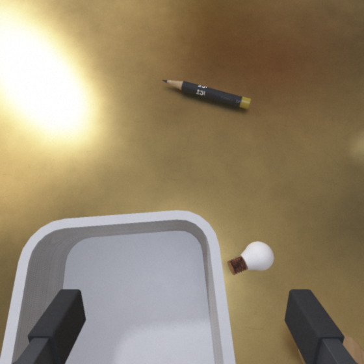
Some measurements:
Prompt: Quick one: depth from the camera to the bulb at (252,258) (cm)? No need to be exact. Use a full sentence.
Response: The bulb at (252,258) lies at roughly 20 centimeters from the camera.

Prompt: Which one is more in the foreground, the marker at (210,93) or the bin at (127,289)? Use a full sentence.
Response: Depth-wise, of the marker at (210,93) and the bin at (127,289), the nearer is the bin.

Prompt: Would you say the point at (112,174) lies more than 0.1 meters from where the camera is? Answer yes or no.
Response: yes

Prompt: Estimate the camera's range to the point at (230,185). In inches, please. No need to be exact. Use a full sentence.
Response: From the viewpoint of this photo, the point at (230,185) is 10 inches away.

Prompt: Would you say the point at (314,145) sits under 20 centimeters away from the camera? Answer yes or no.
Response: no

